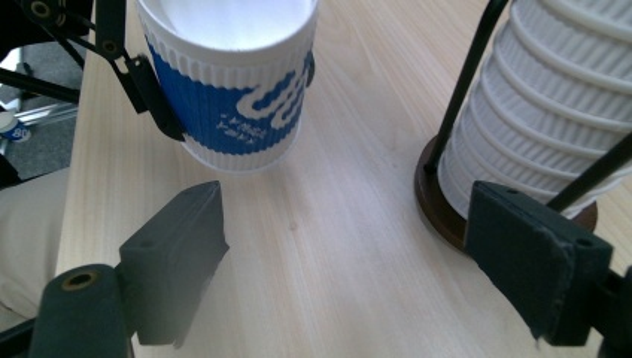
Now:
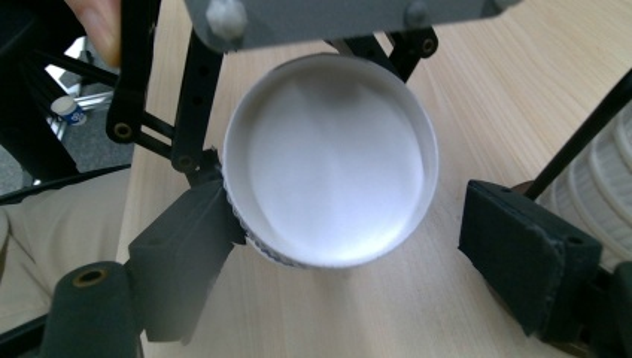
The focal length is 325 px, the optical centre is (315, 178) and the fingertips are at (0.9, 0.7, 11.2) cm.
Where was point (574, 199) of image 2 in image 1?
[479, 124]
